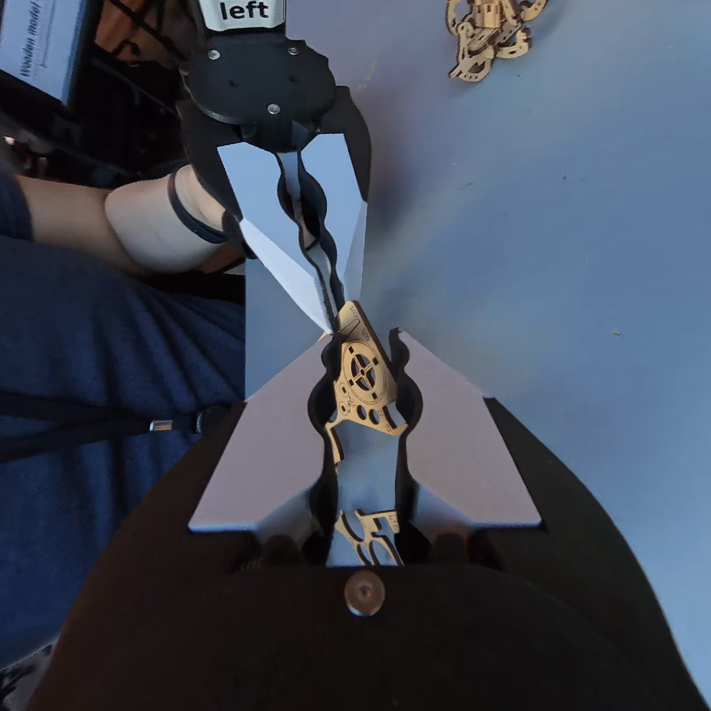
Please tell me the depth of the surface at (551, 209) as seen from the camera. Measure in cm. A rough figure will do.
Looks like 17 centimeters.
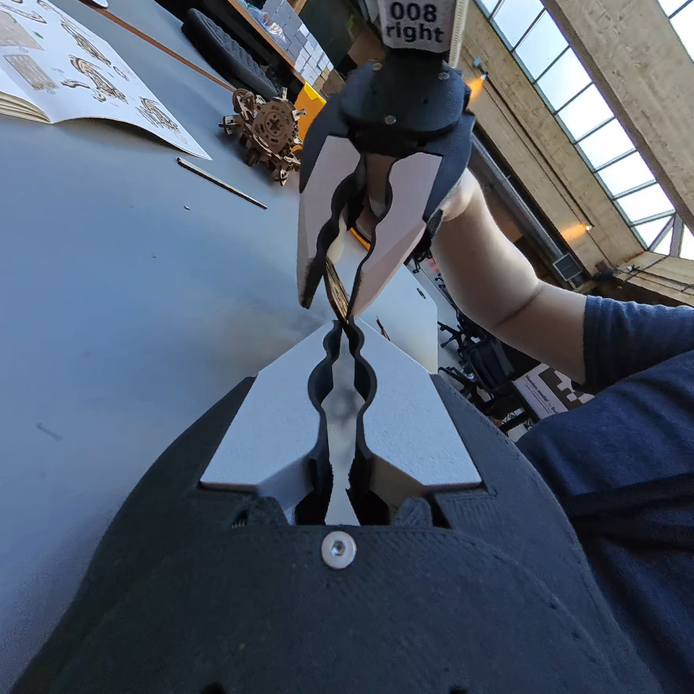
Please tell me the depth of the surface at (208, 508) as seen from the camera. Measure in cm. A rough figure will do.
Looks like 6 centimeters.
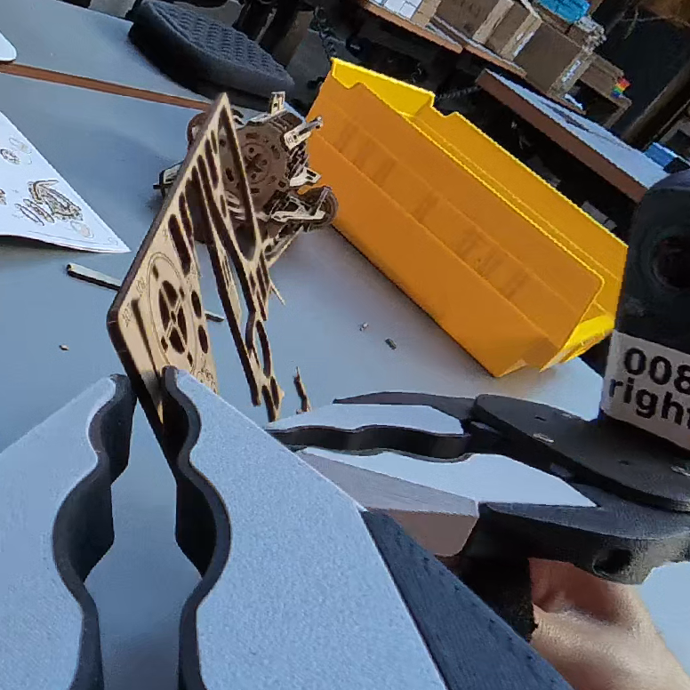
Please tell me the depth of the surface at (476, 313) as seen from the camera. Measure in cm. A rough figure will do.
Looks like 61 centimeters.
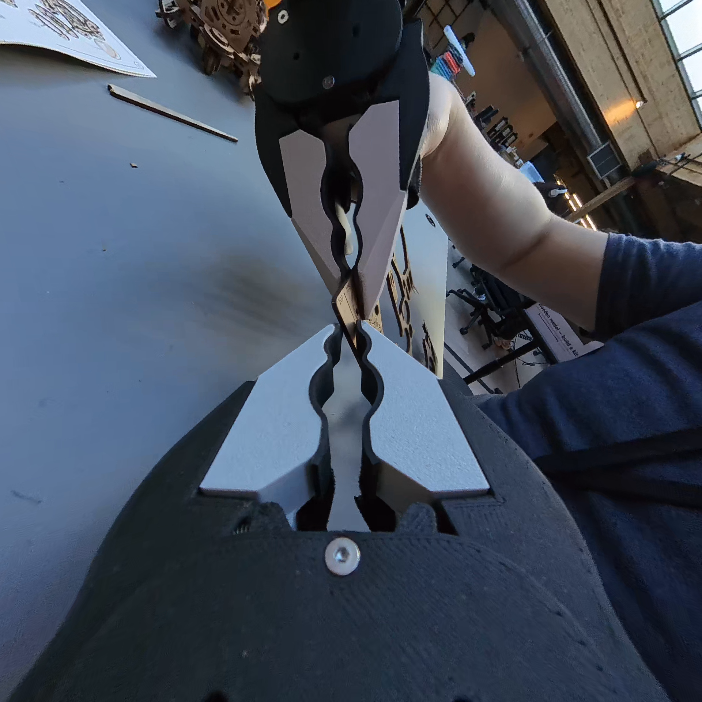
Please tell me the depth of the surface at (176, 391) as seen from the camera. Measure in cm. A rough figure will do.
Looks like 14 centimeters.
